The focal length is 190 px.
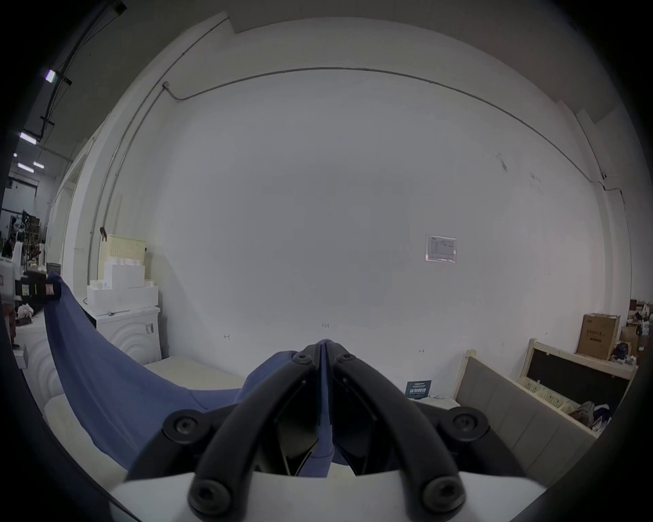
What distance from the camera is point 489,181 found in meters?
1.075

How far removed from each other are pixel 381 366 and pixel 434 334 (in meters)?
0.385

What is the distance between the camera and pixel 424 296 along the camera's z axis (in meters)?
1.062

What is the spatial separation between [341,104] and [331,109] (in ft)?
0.324

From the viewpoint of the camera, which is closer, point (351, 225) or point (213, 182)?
point (351, 225)

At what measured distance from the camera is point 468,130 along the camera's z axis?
3.648ft

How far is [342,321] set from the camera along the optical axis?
1086 millimetres

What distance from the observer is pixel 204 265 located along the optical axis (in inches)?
46.63

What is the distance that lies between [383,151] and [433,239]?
2.214ft

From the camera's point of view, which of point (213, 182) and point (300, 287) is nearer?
point (300, 287)

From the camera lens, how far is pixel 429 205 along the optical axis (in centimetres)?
109.9

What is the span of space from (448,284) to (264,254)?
116.4 centimetres

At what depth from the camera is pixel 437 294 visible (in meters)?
1.055

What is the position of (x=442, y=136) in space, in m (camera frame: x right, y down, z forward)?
(0.905, -0.977, 1.122)

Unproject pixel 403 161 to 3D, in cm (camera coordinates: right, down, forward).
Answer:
(51.4, -67.0, 112.8)

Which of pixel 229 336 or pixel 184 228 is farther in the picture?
pixel 184 228

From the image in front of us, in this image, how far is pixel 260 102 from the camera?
49.41 inches

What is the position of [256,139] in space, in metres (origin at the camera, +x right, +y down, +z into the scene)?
(-0.532, -0.925, 1.222)

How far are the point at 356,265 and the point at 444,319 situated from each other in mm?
662

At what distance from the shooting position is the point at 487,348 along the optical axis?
98.3cm

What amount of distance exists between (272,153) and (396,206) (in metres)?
0.924
